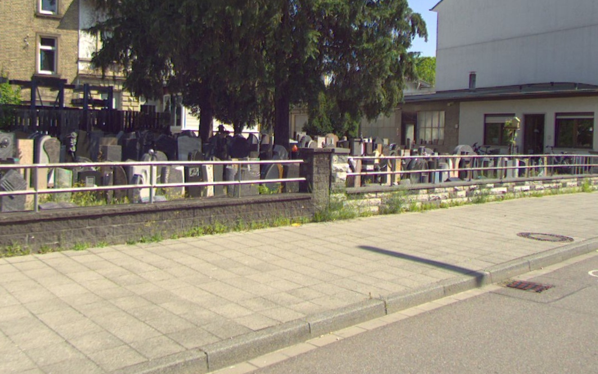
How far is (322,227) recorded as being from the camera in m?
8.50

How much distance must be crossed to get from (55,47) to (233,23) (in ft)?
63.1

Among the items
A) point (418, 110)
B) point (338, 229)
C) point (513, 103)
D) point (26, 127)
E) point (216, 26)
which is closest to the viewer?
point (338, 229)

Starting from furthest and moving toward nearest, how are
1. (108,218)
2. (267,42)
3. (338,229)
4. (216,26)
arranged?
(267,42)
(216,26)
(338,229)
(108,218)

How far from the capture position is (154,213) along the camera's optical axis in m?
6.92

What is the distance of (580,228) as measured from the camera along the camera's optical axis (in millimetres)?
10013

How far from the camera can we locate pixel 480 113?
2830 centimetres

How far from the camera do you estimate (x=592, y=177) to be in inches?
686

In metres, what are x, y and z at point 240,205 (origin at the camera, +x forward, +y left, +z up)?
(7.90, 0.84, -0.24)

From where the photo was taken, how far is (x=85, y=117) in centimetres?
1957

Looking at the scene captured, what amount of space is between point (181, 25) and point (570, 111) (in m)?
18.6

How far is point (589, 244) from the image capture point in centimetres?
870

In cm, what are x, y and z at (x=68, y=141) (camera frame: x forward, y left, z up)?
(1369, 588, 110)

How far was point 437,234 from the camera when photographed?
8596 millimetres

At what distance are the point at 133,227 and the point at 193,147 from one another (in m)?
8.03

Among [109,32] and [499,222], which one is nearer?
[499,222]

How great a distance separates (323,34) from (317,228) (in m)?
7.81

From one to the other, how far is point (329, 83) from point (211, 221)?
22.9 ft

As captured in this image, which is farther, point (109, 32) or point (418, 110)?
point (418, 110)

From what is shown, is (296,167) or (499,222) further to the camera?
(499,222)

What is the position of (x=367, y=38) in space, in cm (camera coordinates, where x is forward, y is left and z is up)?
(1291, -156, 330)

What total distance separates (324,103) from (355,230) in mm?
7629

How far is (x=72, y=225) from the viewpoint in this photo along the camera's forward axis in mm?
6107
